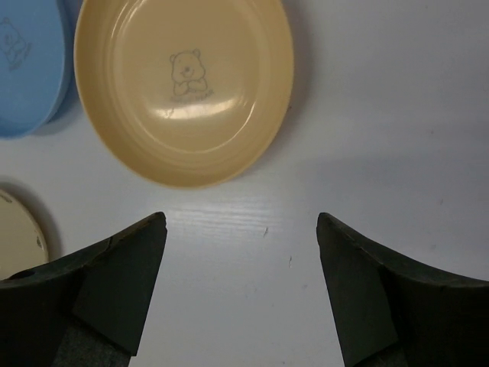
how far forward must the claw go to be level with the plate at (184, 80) Roughly 6.2 inches.
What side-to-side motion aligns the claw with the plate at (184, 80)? Left: 2.2 inches.
